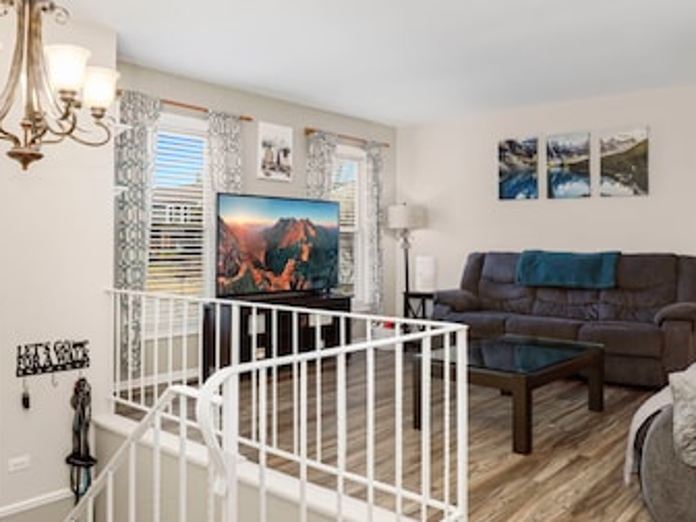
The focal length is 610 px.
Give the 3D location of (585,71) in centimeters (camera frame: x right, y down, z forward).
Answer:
(198, -159, 511)

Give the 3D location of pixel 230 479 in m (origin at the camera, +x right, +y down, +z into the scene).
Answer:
(-0.30, 0.57, 1.57)

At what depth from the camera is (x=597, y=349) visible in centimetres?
429

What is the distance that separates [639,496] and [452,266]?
4384mm

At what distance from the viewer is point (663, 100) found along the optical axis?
18.9 ft

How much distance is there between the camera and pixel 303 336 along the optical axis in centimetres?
561

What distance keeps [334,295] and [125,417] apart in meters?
2.94

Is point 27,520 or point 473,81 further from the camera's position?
point 473,81

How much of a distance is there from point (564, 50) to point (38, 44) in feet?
12.0

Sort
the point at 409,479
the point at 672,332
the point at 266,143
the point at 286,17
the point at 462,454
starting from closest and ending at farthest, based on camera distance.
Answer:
the point at 462,454
the point at 409,479
the point at 286,17
the point at 672,332
the point at 266,143

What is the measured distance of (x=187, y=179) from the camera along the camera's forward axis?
17.3 feet

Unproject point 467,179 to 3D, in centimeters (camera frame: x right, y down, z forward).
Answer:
(137, -95, 705)

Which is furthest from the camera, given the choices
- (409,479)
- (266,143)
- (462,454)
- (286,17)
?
(266,143)

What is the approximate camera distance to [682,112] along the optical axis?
5.66m

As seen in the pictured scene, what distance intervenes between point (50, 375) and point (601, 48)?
4412 mm

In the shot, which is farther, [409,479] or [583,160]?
[583,160]

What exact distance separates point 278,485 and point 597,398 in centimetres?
247

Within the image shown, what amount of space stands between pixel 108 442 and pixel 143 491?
0.39 metres

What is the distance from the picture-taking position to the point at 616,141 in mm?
6016

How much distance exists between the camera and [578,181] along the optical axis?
20.5ft

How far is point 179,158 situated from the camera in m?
5.22

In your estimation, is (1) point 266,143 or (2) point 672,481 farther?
(1) point 266,143

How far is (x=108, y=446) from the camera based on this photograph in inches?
152
